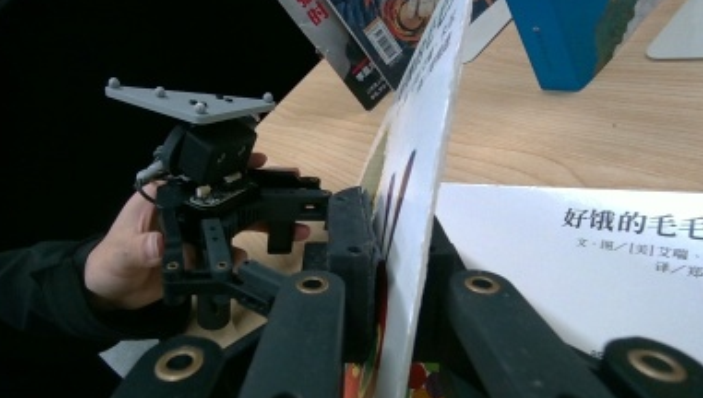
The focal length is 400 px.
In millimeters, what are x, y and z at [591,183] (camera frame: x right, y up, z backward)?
(121, 8, -204)

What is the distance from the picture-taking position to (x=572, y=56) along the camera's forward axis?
23.4 centimetres

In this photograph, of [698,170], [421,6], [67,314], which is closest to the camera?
[698,170]

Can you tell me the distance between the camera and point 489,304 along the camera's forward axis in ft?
0.213

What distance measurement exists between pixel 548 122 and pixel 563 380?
230 millimetres

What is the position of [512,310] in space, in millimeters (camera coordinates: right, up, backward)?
(25, -17, -63)

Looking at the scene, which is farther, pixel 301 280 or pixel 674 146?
pixel 674 146

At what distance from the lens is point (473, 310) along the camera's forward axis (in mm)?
64

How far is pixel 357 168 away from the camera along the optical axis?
0.342 m

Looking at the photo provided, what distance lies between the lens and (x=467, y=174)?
259mm

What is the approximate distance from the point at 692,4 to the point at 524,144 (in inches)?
4.92

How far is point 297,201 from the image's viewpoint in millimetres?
259

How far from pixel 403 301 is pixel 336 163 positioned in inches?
11.86

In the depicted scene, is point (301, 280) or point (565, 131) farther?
point (565, 131)

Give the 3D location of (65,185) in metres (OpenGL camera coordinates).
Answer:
(-0.603, 0.029, -0.823)

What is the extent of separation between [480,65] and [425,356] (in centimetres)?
30.3

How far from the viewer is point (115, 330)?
298mm

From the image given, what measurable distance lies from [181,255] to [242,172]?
0.084 metres

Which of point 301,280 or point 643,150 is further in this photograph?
point 643,150

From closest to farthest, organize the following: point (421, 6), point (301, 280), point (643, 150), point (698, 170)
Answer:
point (301, 280) → point (698, 170) → point (643, 150) → point (421, 6)

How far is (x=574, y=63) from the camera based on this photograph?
0.237 m

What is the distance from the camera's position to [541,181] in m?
0.223

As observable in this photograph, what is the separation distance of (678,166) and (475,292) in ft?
0.570
